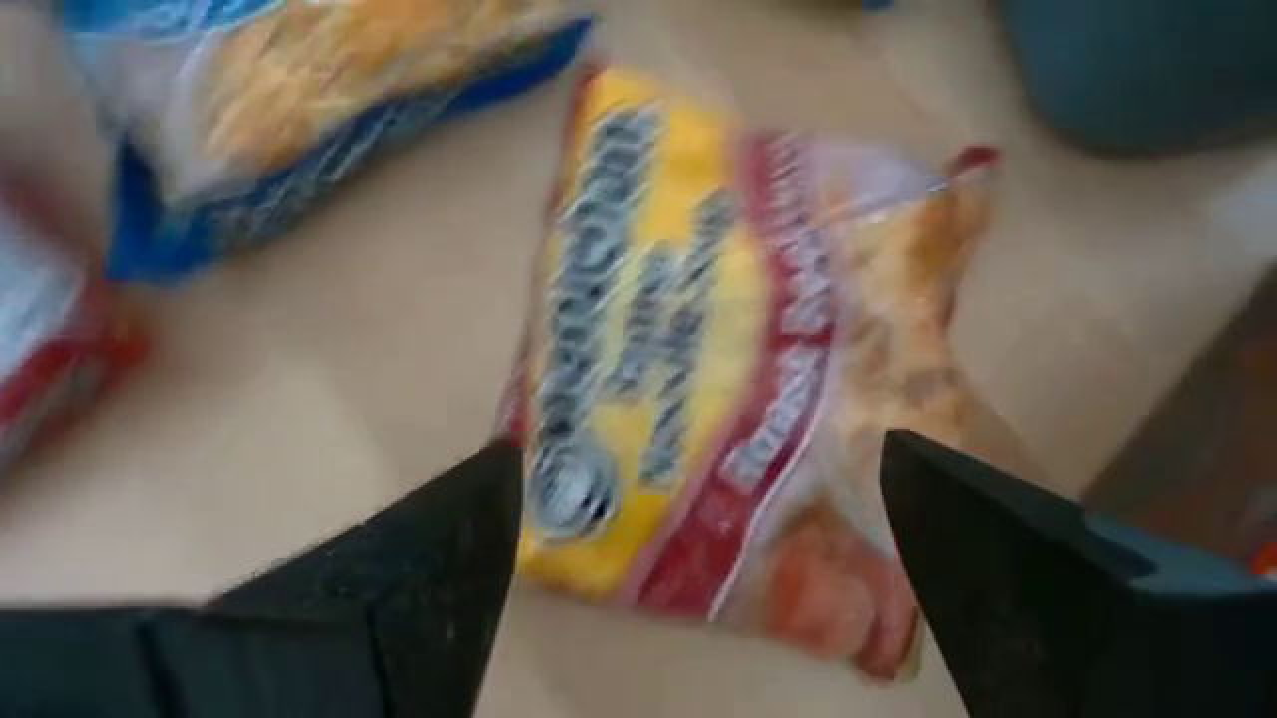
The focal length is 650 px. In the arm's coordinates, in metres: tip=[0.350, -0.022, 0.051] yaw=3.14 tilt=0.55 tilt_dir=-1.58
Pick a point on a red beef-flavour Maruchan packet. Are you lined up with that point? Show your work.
Red beef-flavour Maruchan packet: at (751, 262)
Where the gripper would land: (688, 472)
Error right in the image ≈ 0.014 m
Error up in the image ≈ 0.046 m
Image right, in the arm's axes = (cos(yaw), sin(yaw)) = (cos(3.14), sin(3.14)) = (-1.000, 0.002)
Image up, in the arm's axes = (-sin(yaw), cos(yaw)) = (-0.002, -1.000)
Move = error right × image right + error up × image up = 0.014 × (-1.000, 0.002) + 0.046 × (-0.002, -1.000) = (-0.014, -0.046) m
Target = tip + move = (0.350, -0.022) + (-0.014, -0.046) = (0.336, -0.068) m
Length of the move = √((-0.014)² + (-0.046)²) = 0.048 m
Lined up (within 0.02 m)? 0.048 ≥ 0.02, so no
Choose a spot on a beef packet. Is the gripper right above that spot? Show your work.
Beef packet: at (260, 92)
Where the gripper would land: (688, 472)
Error right in the image ≈ -0.101 m
Error up in the image ≈ 0.089 m
Image right, in the arm's axes = (cos(yaw), sin(yaw)) = (cos(3.14), sin(3.14)) = (-1.000, 0.002)
Image up, in the arm's axes = (-sin(yaw), cos(yaw)) = (-0.002, -1.000)
Move = error right × image right + error up × image up = -0.101 × (-1.000, 0.002) + 0.089 × (-0.002, -1.000) = (0.101, -0.089) m
Target = tip + move = (0.350, -0.022) + (0.101, -0.089) = (0.451, -0.111) m
Length of the move = √(0.101² + (-0.089)²) = 0.135 m
Lined up (within 0.02 m)? 0.135 ≥ 0.02, so no
